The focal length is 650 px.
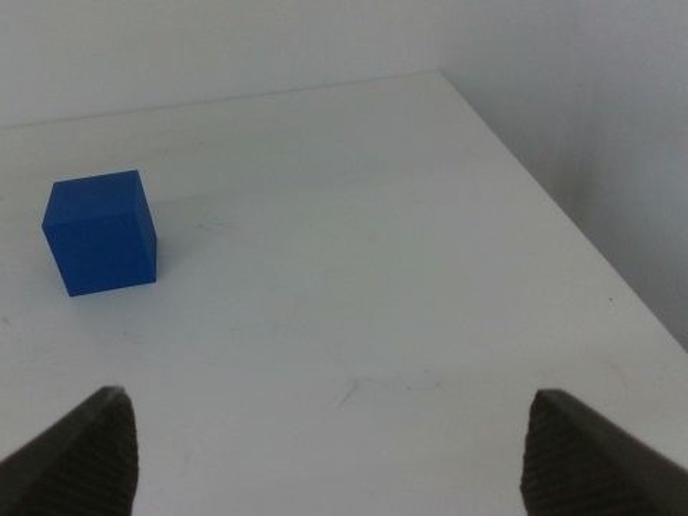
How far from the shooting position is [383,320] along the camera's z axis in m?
0.347

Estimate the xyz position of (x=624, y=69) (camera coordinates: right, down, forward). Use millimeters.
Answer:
(238, -161, 580)

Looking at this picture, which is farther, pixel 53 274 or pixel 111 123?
pixel 111 123

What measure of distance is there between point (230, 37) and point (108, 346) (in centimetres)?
34.8

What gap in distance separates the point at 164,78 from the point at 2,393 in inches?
14.42

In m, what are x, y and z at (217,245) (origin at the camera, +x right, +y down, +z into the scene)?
(-0.082, -0.008, 0.413)

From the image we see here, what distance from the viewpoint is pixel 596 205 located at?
0.656m

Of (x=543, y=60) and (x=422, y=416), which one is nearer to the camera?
(x=422, y=416)

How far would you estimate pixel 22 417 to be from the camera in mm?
299

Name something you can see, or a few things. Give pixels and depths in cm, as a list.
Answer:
- blue cube (98, 231): 35.1 cm

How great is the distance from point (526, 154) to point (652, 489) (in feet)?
2.165

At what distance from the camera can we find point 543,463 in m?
0.113

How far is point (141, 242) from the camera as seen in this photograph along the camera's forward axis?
362 mm

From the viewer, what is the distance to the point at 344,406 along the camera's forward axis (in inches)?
11.81

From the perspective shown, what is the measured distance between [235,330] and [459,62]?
40.8 cm

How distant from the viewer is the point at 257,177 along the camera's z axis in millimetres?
486

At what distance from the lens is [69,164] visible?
0.523 meters

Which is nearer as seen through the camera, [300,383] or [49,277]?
[300,383]
